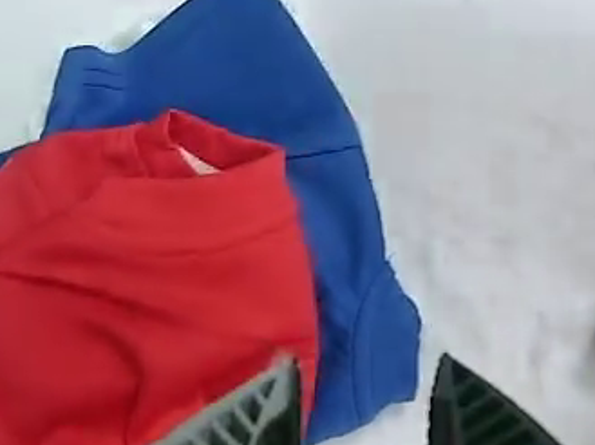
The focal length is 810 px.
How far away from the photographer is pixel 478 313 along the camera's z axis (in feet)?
1.03

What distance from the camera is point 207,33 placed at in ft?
1.14

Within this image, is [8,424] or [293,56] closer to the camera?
[8,424]

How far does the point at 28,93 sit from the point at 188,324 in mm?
180

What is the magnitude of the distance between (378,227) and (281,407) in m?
0.20

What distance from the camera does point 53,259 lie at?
0.28m

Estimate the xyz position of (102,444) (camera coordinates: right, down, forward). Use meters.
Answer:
(-0.067, 0.076, 0.283)

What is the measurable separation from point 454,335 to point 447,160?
0.07 metres

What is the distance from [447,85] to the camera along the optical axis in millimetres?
334

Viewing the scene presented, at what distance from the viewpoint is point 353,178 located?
1.018ft

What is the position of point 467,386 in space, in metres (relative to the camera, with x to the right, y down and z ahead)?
(0.026, 0.025, 0.121)

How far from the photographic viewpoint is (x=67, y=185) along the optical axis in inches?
11.99

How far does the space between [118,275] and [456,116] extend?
14.8cm

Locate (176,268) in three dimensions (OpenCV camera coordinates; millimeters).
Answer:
(-41, 16, 280)

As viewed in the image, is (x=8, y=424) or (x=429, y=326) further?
(x=429, y=326)

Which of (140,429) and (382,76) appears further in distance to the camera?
(382,76)

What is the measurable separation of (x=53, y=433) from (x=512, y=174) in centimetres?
19.3

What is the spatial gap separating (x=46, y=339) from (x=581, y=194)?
0.20 meters

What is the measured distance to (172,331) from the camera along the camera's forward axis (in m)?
0.28

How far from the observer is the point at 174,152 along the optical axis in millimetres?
304

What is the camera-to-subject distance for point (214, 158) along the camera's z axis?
303mm
